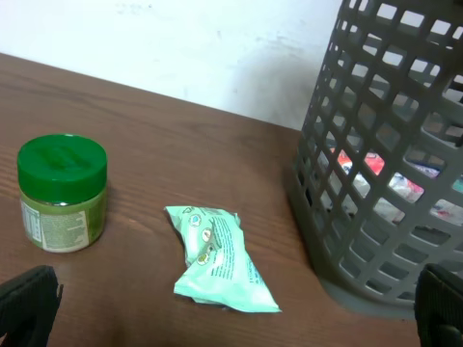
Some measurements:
How far does the green-lidded jar near (62,158) extend at its longest in centimeters?
=> 9.9 centimeters
